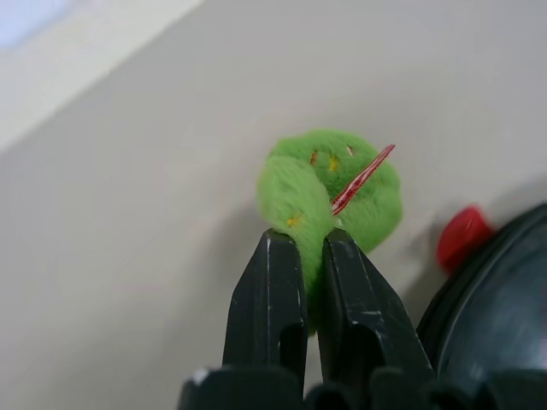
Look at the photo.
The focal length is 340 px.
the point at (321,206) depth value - 9.1 centimeters
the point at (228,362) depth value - 6.0 centimeters
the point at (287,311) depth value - 6.3 centimeters
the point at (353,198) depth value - 10.8 centimeters
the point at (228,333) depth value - 6.3 centimeters
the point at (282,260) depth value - 7.4 centimeters
